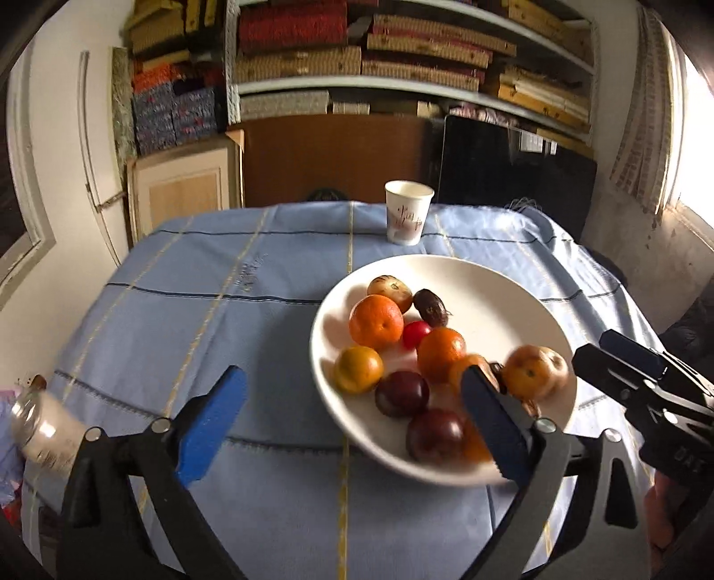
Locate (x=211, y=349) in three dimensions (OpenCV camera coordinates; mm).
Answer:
(-142, 55, 245)

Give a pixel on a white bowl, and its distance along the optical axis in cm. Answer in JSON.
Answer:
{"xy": [513, 294], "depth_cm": 28.5}

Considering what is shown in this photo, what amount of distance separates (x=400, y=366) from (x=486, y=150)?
3.749ft

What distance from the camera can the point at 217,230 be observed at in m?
0.437

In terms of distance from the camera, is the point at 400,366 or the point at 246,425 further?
the point at 400,366

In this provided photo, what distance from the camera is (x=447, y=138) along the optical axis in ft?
3.146

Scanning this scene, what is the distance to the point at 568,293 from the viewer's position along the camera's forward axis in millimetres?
329

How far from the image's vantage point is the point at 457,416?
159mm

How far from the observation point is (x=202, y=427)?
0.071 meters

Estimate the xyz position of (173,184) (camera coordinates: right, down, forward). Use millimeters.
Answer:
(-823, -503, 991)

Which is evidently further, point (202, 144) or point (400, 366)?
point (202, 144)

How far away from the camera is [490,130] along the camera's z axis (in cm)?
91.9

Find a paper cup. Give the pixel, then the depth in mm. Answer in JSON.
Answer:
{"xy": [407, 217], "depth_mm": 378}

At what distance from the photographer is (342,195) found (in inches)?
46.21

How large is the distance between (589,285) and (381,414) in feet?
1.414

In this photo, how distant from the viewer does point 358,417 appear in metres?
0.184

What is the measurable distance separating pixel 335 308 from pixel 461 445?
0.160 metres

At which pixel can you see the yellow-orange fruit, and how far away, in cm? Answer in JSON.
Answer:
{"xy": [359, 370], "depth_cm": 19.2}

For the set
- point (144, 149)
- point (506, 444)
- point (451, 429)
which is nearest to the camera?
point (506, 444)

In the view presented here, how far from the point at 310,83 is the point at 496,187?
0.938m

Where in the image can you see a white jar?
[42, 428]
